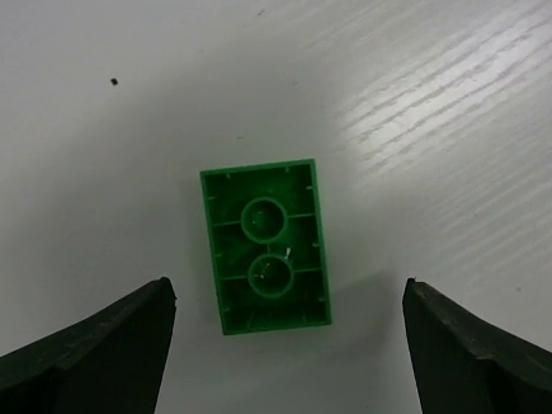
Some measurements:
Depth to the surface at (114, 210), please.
Estimated at 16.1 centimeters.
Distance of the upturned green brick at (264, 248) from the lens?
The depth is 14.2 centimeters.
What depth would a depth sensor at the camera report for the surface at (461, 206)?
Roughly 15.4 centimeters.
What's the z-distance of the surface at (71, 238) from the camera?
16.3 centimeters.
